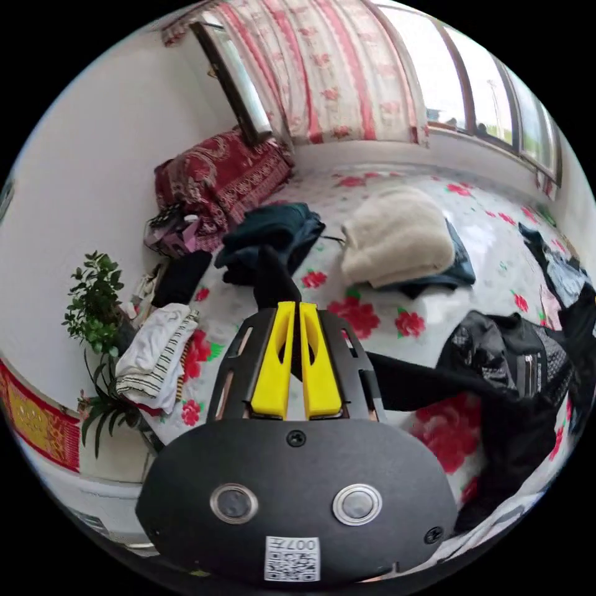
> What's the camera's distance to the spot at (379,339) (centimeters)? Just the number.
41.0
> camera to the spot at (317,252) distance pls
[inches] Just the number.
25.9
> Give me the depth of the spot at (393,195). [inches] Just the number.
17.6
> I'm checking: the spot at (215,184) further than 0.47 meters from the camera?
Yes.
